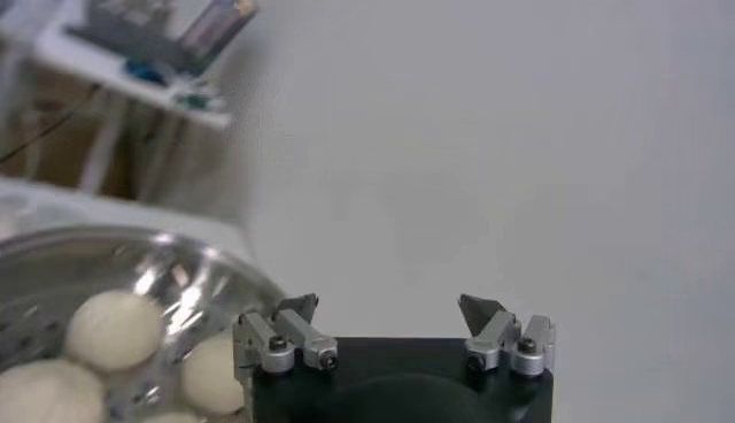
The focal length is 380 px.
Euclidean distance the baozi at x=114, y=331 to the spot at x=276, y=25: 1028 millimetres
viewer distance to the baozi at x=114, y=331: 331 millimetres
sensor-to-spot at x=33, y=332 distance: 327 millimetres
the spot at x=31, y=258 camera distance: 326 millimetres
